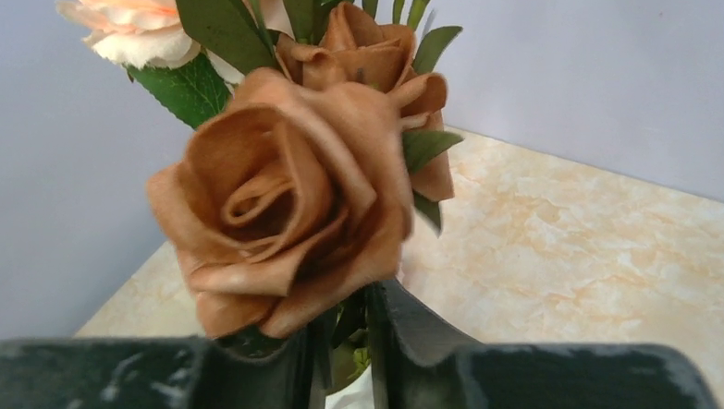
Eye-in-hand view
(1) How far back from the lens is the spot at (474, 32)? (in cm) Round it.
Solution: 44 cm
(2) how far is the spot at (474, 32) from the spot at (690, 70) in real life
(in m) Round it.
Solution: 0.20 m
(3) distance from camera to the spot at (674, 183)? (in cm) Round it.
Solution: 42 cm
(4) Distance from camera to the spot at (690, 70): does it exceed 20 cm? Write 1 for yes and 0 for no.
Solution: 1
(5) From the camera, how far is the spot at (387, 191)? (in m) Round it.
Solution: 0.08 m
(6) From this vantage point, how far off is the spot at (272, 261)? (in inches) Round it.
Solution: 3 in
